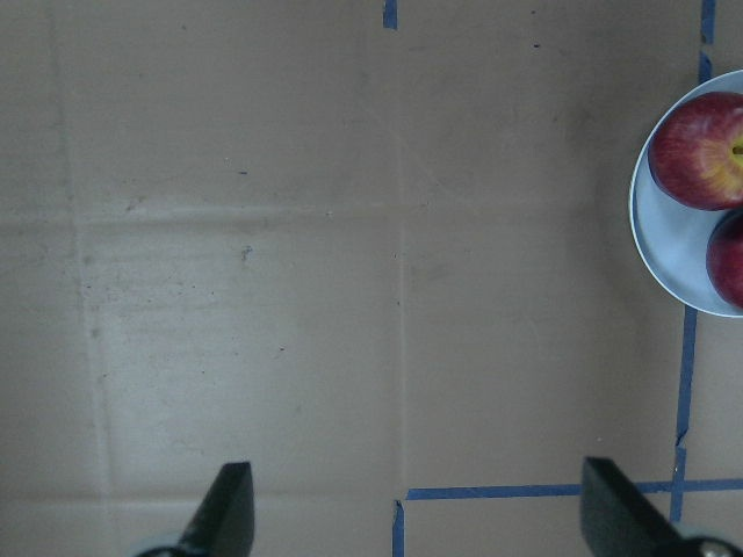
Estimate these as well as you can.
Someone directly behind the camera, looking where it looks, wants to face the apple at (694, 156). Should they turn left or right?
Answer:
right
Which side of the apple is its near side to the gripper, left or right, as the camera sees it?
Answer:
left
